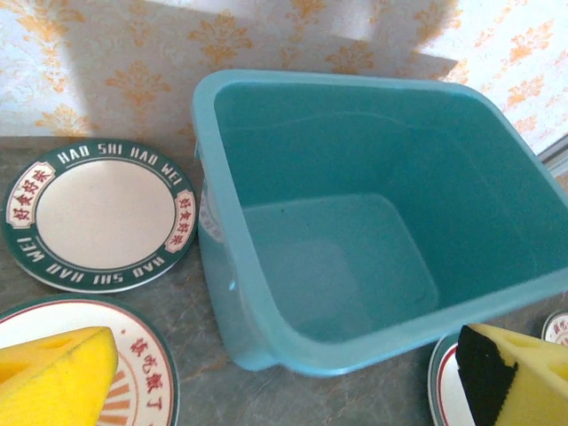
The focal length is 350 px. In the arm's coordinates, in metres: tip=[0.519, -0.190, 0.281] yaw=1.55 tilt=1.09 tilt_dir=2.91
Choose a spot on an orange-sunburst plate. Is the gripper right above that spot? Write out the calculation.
Orange-sunburst plate: pixel (134, 374)
Going straight down, the gripper lands at: (181, 414)
Error right in the picture ≈ -0.043 m
Error up in the picture ≈ 0.030 m
Picture right, in the arm's axes = (cos(yaw), sin(yaw)) = (cos(1.55), sin(1.55)) = (0.021, 1.000)
Picture up, in the arm's axes = (-sin(yaw), cos(yaw)) = (-1.000, 0.021)
Move = error right · picture right + error up · picture up = -0.043 · (0.021, 1.000) + 0.030 · (-1.000, 0.021) = (-0.031, -0.042) m
New position = tip + move = (0.519, -0.190) + (-0.031, -0.042) = (0.488, -0.232) m
Distance to move = √((-0.031)² + (-0.042)²) = 0.052 m
Lined up (within 0.02 m)? 0.052 ≥ 0.02, so no
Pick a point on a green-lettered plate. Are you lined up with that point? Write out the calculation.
Green-lettered plate: pixel (98, 214)
Going straight down, the gripper lands at: (181, 414)
Error right in the picture ≈ -0.110 m
Error up in the picture ≈ 0.179 m
Picture right, in the arm's axes = (cos(yaw), sin(yaw)) = (cos(1.55), sin(1.55)) = (0.021, 1.000)
Picture up, in the arm's axes = (-sin(yaw), cos(yaw)) = (-1.000, 0.021)
Move = error right · picture right + error up · picture up = -0.110 · (0.021, 1.000) + 0.179 · (-1.000, 0.021) = (-0.181, -0.106) m
New position = tip + move = (0.519, -0.190) + (-0.181, -0.106) = (0.338, -0.296) m
Distance to move = √((-0.181)² + (-0.106)²) = 0.210 m
Lined up (within 0.02 m)? 0.210 ≥ 0.02, so no
